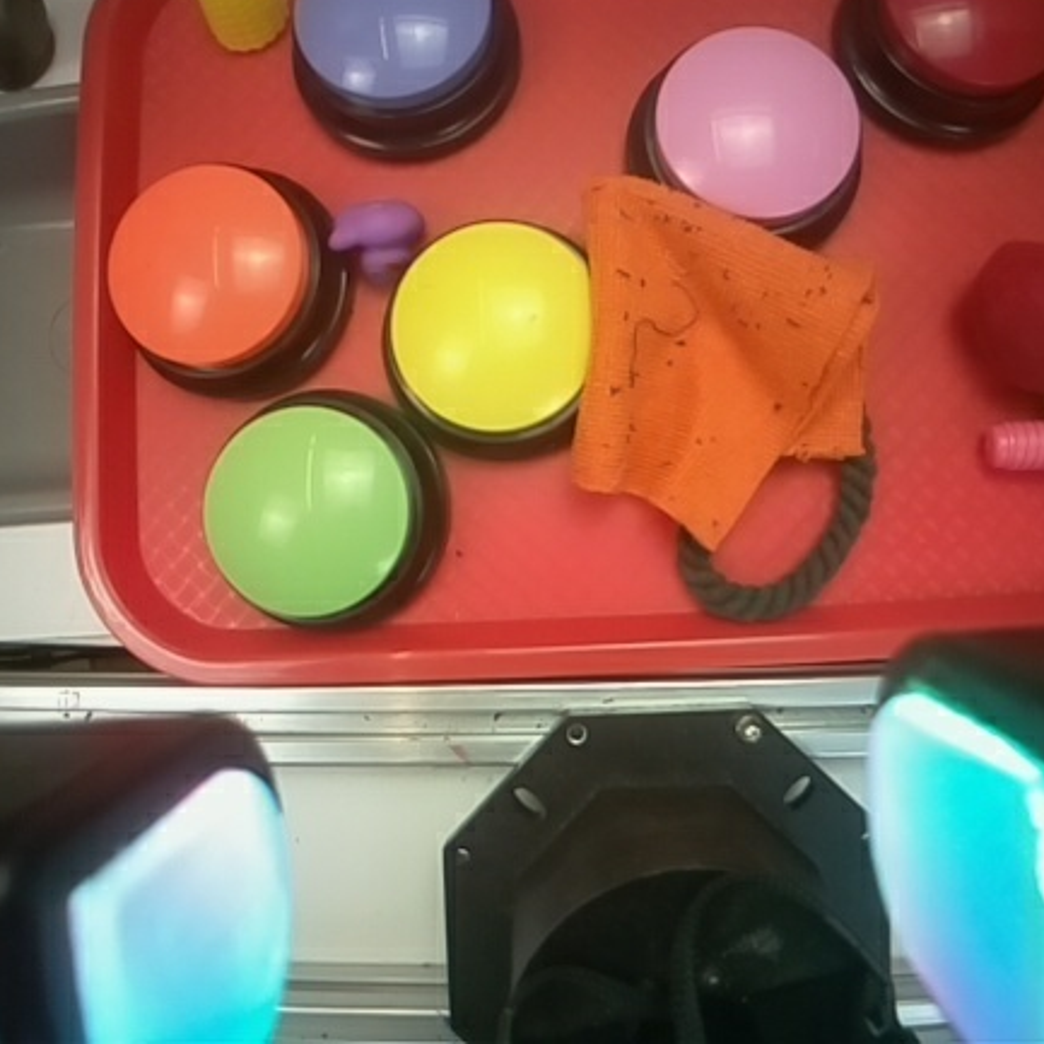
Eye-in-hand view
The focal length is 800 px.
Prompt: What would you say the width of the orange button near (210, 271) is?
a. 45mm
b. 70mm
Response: b. 70mm

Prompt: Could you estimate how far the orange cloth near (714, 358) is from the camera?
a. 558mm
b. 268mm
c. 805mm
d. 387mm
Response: b. 268mm

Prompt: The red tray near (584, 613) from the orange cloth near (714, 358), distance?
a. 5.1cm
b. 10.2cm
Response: b. 10.2cm

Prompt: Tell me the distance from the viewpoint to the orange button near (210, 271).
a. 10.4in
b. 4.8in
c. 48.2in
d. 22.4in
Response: a. 10.4in

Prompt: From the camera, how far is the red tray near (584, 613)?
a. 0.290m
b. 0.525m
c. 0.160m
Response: a. 0.290m

